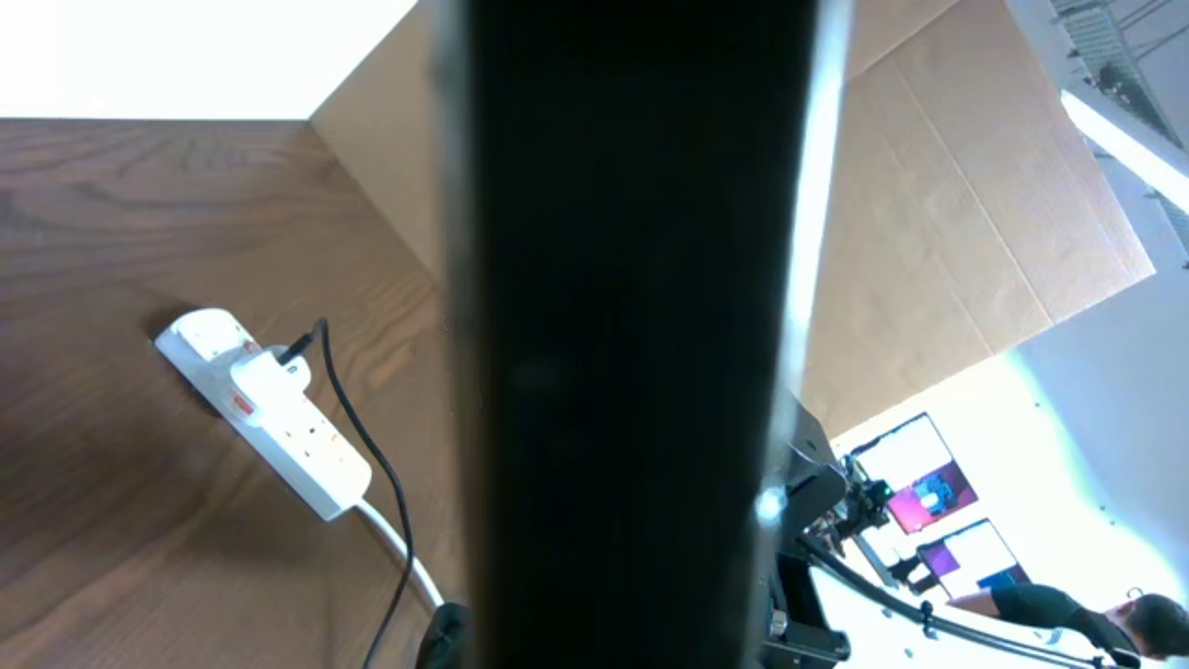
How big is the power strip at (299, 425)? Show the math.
Actual size: about 20.6 cm
Opposite edges: (189, 312), (364, 492)
Apparent size = sqrt((364 - 189)^2 + (492 - 312)^2) = 251 px
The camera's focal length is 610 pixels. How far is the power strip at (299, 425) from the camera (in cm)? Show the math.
Distance = focal length * actual size / apparent size = 610 * 20.6 / 251 = 50.1 cm
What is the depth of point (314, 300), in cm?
65.6
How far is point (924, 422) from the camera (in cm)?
257.4
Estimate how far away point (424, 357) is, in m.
0.764
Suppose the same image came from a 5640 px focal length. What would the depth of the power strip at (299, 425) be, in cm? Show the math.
Distance = focal length * actual size / apparent size = 5640 * 20.6 / 251 = 462.9 cm
